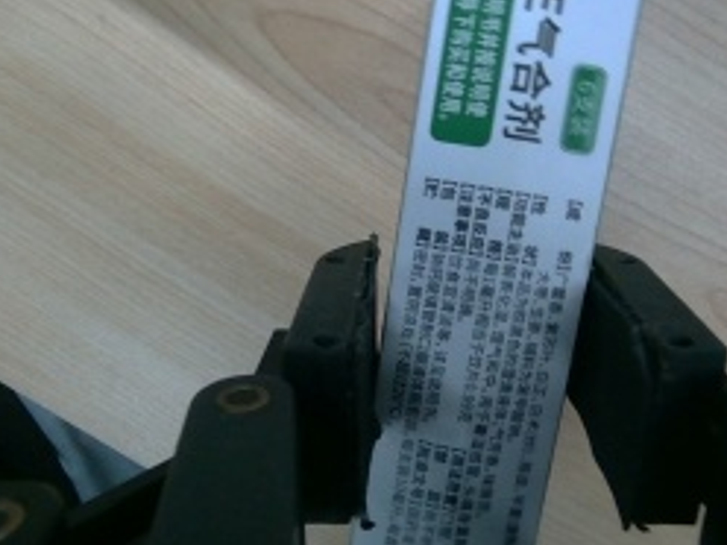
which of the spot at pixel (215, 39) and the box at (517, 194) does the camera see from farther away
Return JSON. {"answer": "spot at pixel (215, 39)"}
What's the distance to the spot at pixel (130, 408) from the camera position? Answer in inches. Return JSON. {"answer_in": 7.9}
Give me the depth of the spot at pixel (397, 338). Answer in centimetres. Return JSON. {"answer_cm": 8.5}
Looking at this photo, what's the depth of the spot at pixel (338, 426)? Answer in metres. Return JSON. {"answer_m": 0.076}
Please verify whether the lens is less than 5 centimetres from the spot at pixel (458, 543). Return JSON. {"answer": false}
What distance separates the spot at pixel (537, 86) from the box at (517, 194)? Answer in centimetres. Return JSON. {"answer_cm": 1.3}
